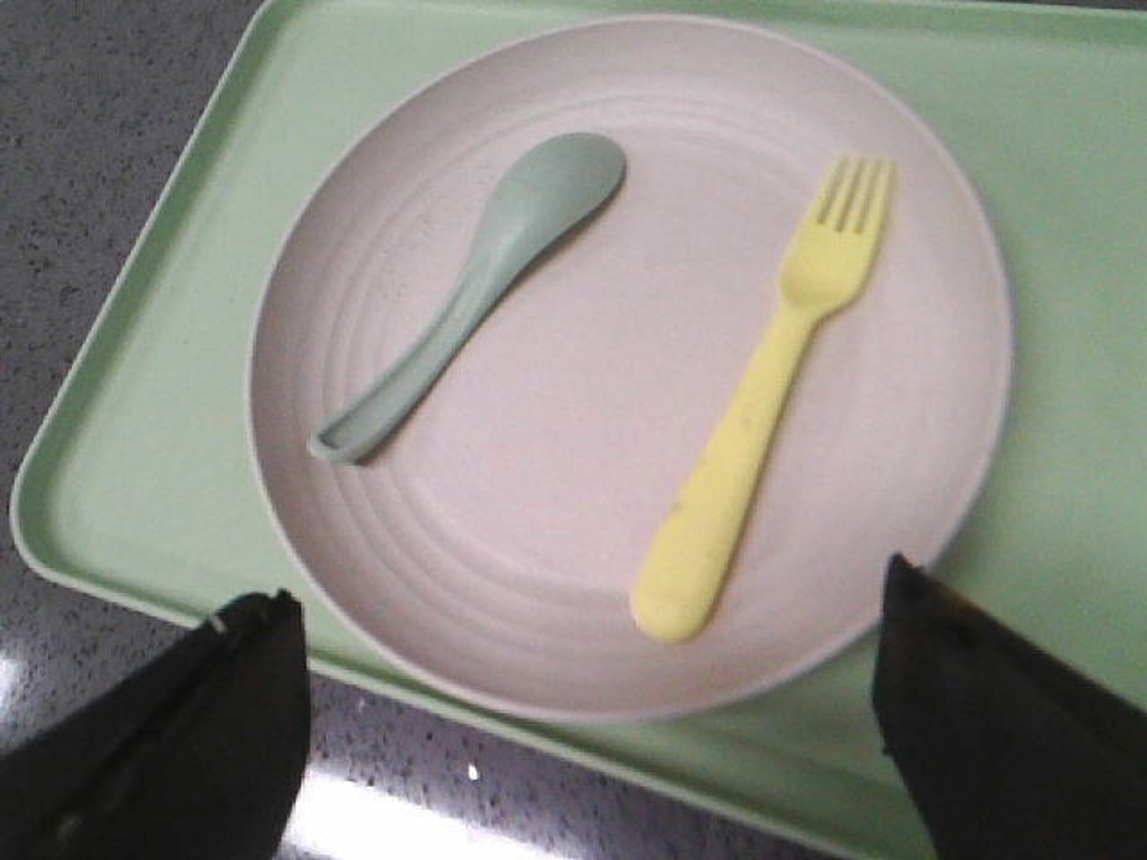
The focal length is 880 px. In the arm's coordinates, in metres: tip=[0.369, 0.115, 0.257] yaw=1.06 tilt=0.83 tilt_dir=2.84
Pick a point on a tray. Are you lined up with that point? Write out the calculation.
Tray: at (137, 502)
Spot straight below the gripper: (702, 741)
Error right in the picture ≈ -0.184 m
Error up in the picture ≈ 0.081 m
Picture right, in the arm's axes = (cos(yaw), sin(yaw)) = (cos(1.06), sin(1.06)) = (0.489, 0.872)
Picture up, in the arm's axes = (-sin(yaw), cos(yaw)) = (-0.872, 0.489)
Move = error right × picture right + error up × picture up = -0.184 × (0.489, 0.872) + 0.081 × (-0.872, 0.489) = (-0.161, -0.121) m
New position = tip + move = (0.369, 0.115) + (-0.161, -0.121) = (0.208, -0.006) m
Distance to move = √((-0.161)² + (-0.121)²) = 0.201 m
Lined up (within 0.02 m)? 0.201 ≥ 0.02, so no
